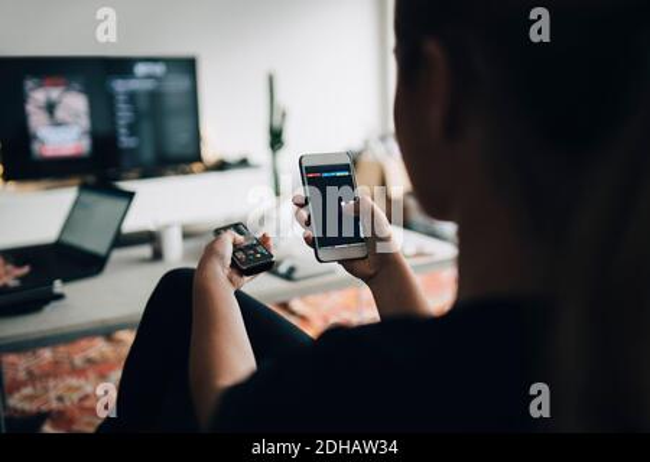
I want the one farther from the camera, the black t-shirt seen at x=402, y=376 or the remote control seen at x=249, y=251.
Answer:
the remote control
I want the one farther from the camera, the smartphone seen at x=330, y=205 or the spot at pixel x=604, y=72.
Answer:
the smartphone seen at x=330, y=205
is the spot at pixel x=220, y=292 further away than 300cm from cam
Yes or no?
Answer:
no
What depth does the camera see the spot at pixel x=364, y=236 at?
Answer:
53.4in
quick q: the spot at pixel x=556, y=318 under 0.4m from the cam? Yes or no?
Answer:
no
